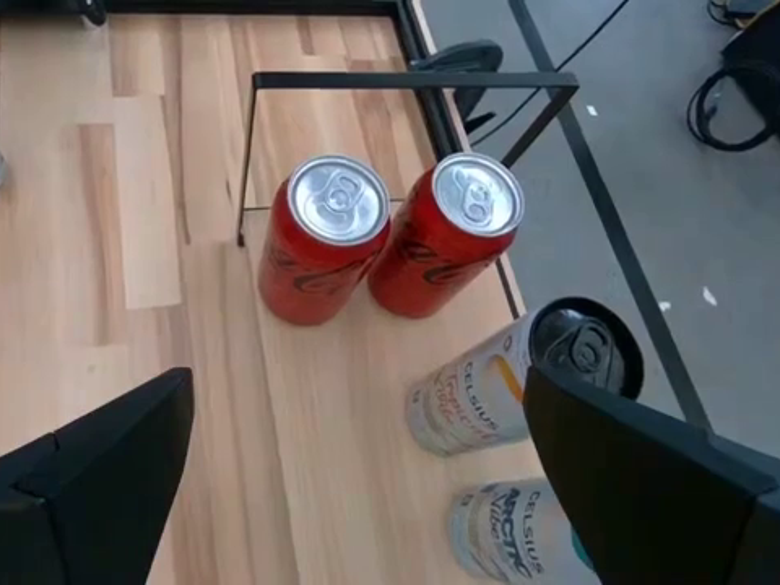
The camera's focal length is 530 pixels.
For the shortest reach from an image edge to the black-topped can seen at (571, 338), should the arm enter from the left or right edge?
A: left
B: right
B
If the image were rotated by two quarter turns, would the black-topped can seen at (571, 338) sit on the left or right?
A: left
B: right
A
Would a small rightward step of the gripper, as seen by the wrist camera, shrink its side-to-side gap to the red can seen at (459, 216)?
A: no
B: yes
B
